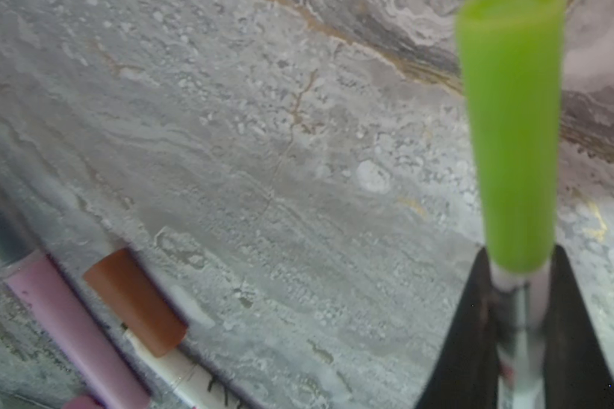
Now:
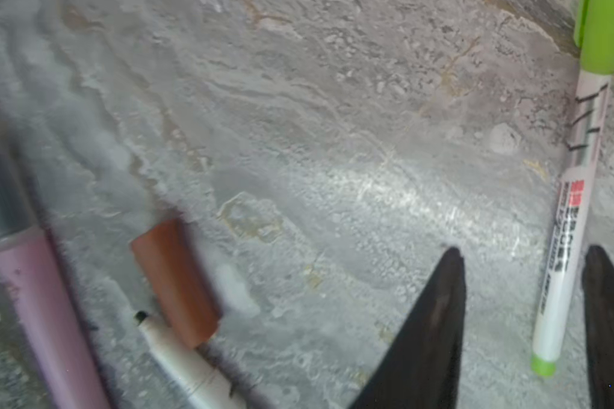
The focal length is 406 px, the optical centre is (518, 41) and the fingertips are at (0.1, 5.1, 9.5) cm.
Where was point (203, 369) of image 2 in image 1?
[183, 368]
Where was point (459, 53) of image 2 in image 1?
[302, 88]
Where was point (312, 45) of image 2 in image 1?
[169, 91]
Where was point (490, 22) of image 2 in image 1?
[323, 52]
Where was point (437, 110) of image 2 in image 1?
[299, 150]
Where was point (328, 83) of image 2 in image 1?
[196, 127]
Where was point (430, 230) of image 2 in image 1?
[328, 263]
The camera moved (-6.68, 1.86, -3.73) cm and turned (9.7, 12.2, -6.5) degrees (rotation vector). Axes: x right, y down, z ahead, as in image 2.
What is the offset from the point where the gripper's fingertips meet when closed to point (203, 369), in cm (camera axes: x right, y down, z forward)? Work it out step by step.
Same point in image 1: (183, 368)
Lens distortion: small
Corrected for the turn = (183, 368) rotated by (-9.7, -12.2, 6.5) degrees = (-163, 560)
Parallax in x = -163 − 203 = -366 px
Pixels from centre = -163 − 518 = -681 px
Depth = (focal length × move right − pixels from centre × move ahead) ÷ parallax = (406 × (-6.68) − (-681) × (-3.73)) ÷ (-366) = (-2712.08 − 2540.13) ÷ (-366) = -5252.21 ÷ (-366) = 14.4 cm
Right of the camera ≈ -11.2 cm
Down from the camera ≈ 10.9 cm
Offset = (right, down, depth) − fingertips = (-11.2, 10.9, 14.4) − (0.1, 5.1, 9.5) = (-11.3, 5.8, 4.9) cm
Between the fingers? no
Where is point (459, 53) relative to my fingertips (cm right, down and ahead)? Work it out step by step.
Same point in image 1: (302, 88)
Lens distortion: small
Corrected for the turn = (302, 88) rotated by (-9.7, -12.2, 6.5) degrees = (155, 138)
Parallax in x = 155 − 459 = -304 px
Pixels from centre = 155 − 518 = -363 px
Depth = (focal length × move right − pixels from centre × move ahead) ÷ parallax = (406 × (-6.68) − (-363) × (-3.73)) ÷ (-304) = (-2712.08 − 1353.99) ÷ (-304) = -4066.07 ÷ (-304) = 13.4 cm
Right of the camera = (x − centre x) × depth ÷ focal length = (459 − 518) × 13.4 ÷ 406 = -1.9 cm
Down from the camera = (y − centre y) × depth ÷ focal length = (53 − 41) × 13.4 ÷ 406 = 0.4 cm
Offset = (right, down, depth) − fingertips = (-1.9, 0.4, 13.4) − (0.1, 5.1, 9.5) = (-2.0, -4.7, 3.9) cm
Between the fingers? no
